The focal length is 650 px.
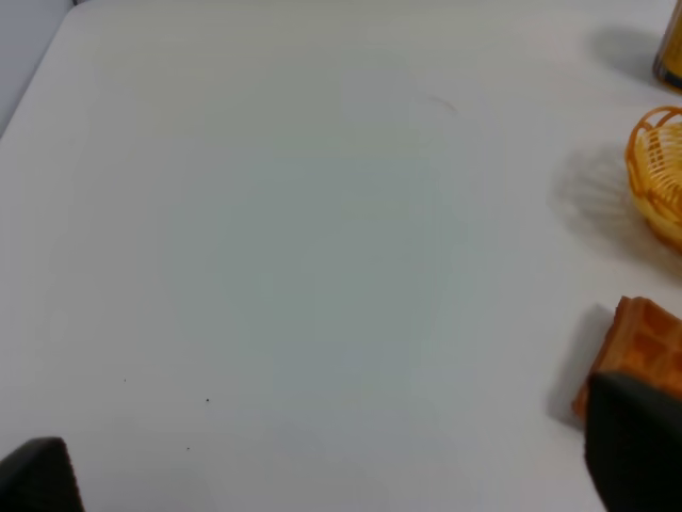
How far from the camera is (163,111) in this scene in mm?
534

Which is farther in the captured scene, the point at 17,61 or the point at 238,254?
the point at 17,61

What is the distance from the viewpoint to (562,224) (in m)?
0.438

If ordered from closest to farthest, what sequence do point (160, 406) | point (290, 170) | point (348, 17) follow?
1. point (160, 406)
2. point (290, 170)
3. point (348, 17)

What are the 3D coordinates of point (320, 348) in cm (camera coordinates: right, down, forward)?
(-1.2, 5.7, 38.2)

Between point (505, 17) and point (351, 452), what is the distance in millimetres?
445

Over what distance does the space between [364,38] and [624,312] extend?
1.138ft

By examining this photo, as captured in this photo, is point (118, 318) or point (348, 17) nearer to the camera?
point (118, 318)

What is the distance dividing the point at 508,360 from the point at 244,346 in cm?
15.4

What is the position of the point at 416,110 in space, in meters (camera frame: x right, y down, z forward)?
(0.062, -0.115, 0.524)

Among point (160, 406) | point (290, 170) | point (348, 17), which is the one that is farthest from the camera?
point (348, 17)

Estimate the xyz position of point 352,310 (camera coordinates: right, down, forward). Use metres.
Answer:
(0.008, 0.036, 0.399)

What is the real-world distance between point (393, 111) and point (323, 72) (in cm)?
8.1

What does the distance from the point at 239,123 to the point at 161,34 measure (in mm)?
159

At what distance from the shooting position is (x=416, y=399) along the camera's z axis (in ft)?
1.176

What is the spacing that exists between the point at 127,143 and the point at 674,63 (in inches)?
16.96

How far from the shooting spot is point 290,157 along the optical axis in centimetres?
49.3

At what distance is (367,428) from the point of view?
0.348m

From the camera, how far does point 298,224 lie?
17.63 inches

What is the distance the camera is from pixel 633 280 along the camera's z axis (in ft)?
1.336

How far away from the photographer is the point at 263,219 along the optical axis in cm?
45.2

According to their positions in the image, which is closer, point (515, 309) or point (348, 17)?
point (515, 309)

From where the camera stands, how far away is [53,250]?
0.439 metres
